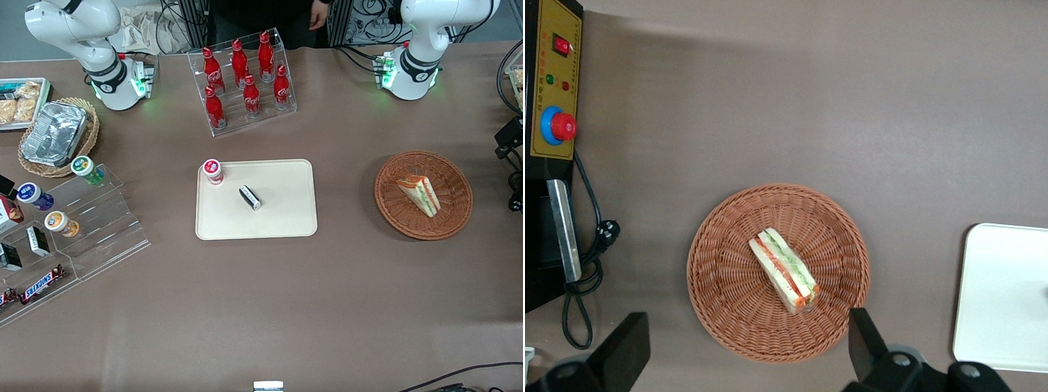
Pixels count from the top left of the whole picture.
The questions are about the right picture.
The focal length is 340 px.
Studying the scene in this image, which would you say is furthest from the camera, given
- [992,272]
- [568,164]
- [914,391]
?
[992,272]

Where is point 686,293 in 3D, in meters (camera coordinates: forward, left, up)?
(0.604, 0.174, -0.172)

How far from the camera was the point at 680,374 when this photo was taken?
61.1 centimetres

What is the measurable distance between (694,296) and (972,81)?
1.965 ft

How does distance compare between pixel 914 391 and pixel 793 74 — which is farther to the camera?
pixel 793 74

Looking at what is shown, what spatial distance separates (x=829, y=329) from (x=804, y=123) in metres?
0.351

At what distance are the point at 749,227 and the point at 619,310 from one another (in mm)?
273

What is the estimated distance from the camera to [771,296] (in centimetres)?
58.8

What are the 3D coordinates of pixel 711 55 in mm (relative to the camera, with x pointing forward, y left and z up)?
(587, 127, 240)

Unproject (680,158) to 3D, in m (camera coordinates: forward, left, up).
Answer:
(0.594, 0.181, 0.064)

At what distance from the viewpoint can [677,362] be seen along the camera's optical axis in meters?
0.610

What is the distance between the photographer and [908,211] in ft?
1.976

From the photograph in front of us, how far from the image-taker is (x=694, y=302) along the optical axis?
0.544m

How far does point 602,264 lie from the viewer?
1.970ft

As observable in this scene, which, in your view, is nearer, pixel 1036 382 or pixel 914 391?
pixel 914 391

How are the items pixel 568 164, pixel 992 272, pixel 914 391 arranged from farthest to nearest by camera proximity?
pixel 992 272 → pixel 568 164 → pixel 914 391

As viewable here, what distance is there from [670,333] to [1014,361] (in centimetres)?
63.0

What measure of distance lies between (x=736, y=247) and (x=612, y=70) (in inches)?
14.47

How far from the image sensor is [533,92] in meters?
0.468

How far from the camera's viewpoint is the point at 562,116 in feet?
1.689

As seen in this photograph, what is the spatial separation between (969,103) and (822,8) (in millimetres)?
306

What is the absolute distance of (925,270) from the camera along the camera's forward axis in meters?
0.608
